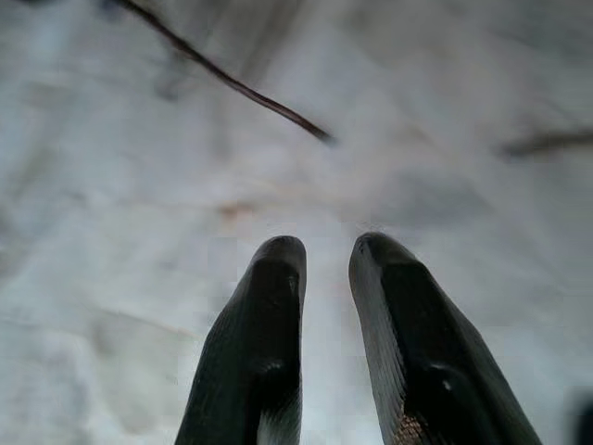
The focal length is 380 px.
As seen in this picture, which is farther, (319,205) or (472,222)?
(319,205)

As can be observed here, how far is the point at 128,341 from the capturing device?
103.2 cm

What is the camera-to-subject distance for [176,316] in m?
0.978

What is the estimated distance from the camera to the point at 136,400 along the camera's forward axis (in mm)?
943

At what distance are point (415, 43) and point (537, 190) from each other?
45.9cm

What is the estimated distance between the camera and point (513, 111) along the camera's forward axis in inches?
31.84

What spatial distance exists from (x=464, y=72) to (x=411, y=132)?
0.181 metres

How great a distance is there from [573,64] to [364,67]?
0.458 meters

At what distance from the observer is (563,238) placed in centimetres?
77.0

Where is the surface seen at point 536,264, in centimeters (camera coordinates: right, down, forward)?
(49.5, 9.2, 77.2)

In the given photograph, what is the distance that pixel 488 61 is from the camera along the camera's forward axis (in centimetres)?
84.6

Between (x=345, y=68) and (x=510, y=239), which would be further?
(x=345, y=68)

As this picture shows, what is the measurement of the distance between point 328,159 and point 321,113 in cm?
14.8

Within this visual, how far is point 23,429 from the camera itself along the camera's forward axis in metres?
1.036

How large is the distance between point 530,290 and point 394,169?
0.378m

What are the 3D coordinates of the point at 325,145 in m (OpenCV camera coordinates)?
(0.073, -0.190, 0.954)

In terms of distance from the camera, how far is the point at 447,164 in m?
0.820

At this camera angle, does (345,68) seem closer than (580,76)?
No

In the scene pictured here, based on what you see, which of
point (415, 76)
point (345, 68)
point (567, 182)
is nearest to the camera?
point (567, 182)

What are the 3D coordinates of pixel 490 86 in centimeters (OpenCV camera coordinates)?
(43.1, -29.7, 83.2)

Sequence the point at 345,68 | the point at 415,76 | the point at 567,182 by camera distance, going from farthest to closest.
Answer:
the point at 345,68, the point at 415,76, the point at 567,182

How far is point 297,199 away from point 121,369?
2.153 feet

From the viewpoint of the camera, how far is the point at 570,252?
0.765m
